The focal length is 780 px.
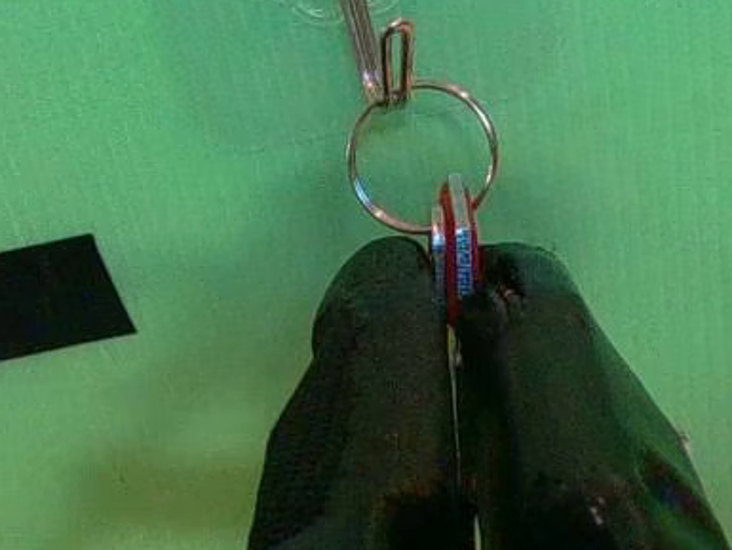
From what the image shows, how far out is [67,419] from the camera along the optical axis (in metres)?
0.138

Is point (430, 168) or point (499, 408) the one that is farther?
point (430, 168)

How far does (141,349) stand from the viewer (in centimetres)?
13.2

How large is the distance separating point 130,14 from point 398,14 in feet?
0.125

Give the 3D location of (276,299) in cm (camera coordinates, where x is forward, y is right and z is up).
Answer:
(12.8, -1.4, -0.4)

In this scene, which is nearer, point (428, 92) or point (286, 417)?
point (286, 417)

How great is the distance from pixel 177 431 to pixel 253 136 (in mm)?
56

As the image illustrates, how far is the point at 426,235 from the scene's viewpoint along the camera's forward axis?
0.121 metres

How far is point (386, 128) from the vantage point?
0.376 feet

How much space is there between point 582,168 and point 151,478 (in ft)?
0.306

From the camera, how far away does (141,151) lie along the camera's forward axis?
0.117m

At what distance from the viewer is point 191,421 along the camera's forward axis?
0.138 m

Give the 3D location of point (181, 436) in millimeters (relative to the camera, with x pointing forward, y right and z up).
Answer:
(140, -32, -28)

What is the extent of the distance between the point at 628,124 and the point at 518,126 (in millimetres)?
17

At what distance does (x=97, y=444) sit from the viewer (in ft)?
0.462

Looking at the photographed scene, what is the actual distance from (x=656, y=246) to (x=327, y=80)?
0.193ft

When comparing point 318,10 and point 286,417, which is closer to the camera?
point 286,417

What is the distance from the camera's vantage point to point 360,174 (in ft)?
0.384

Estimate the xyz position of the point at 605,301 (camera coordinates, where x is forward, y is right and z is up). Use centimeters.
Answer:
(12.8, 4.0, -0.4)

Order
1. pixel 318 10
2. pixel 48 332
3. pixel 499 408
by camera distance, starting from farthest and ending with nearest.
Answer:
pixel 48 332 > pixel 318 10 > pixel 499 408

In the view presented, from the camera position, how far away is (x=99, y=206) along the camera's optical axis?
121 millimetres

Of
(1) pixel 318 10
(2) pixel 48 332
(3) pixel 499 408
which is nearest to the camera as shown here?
(3) pixel 499 408

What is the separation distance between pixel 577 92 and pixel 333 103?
0.036 metres
